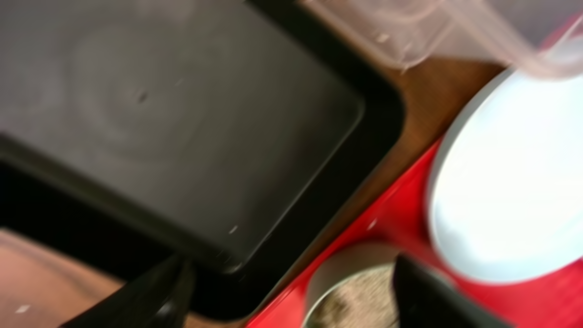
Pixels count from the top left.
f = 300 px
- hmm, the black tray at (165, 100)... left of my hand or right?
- left
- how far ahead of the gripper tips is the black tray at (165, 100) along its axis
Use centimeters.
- 11.1 cm
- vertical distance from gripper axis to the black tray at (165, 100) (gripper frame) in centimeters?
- up by 2.7 cm
